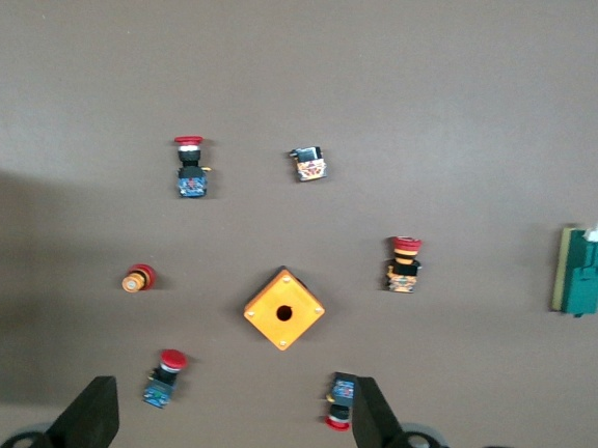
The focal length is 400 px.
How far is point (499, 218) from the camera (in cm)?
56.4
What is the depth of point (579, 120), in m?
0.543
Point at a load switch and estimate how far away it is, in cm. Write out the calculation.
Location: (579, 270)
Edge pixels: (574, 228), (574, 315)
Size in pixels = 315 - 228 = 87 px
True size: about 12.3 cm
Depth = focal length * true size / size in pixels = 400 * 12.3 / 87 = 56.6 cm
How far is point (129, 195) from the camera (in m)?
0.551
